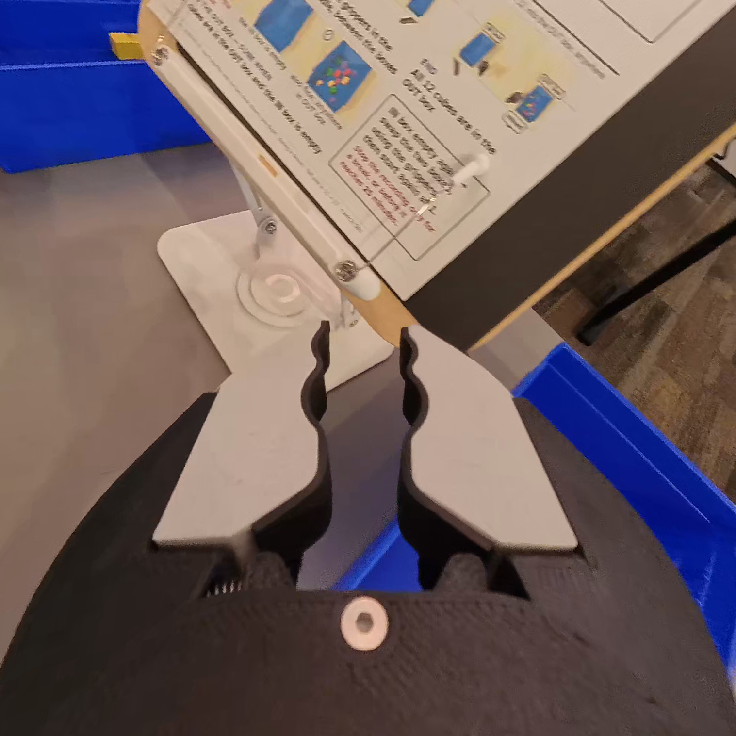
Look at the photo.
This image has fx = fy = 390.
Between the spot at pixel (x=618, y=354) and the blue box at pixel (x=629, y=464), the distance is 172cm.
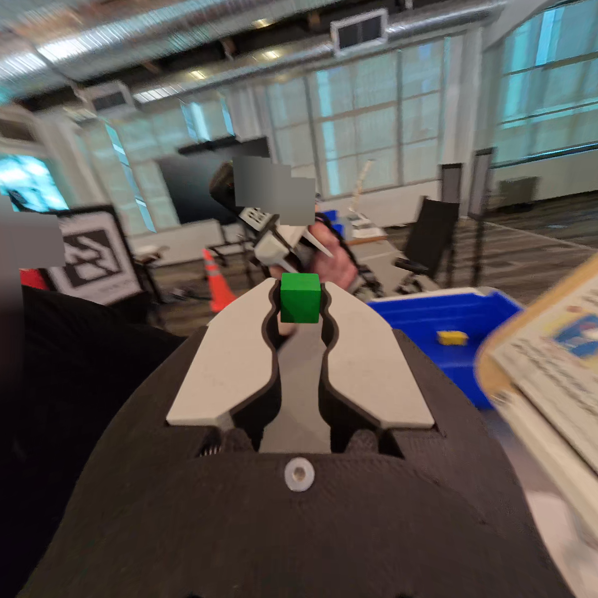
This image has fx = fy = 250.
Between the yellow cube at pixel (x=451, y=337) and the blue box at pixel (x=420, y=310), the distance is 8cm.
